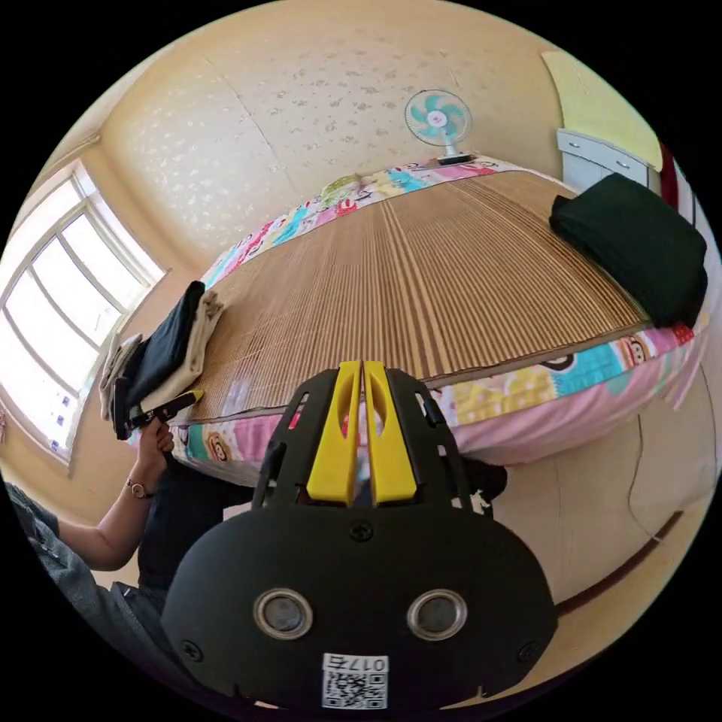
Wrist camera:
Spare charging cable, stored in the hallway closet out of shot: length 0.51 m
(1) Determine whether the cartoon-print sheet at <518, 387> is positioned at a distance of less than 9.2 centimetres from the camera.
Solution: no
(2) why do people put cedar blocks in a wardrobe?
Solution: The cedar scent helps keep moths away from clothes.
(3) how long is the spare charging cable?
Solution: 0.51 m
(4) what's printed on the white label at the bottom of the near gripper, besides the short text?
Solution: A QR code
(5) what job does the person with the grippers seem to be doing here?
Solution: Folding or sorting clothes on a bed
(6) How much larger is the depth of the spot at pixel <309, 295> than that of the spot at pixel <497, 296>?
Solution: 18.8 centimetres
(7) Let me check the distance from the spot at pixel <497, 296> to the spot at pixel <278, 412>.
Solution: 34.7 centimetres
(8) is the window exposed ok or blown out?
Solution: It's blown out to nearly white by the daylight.
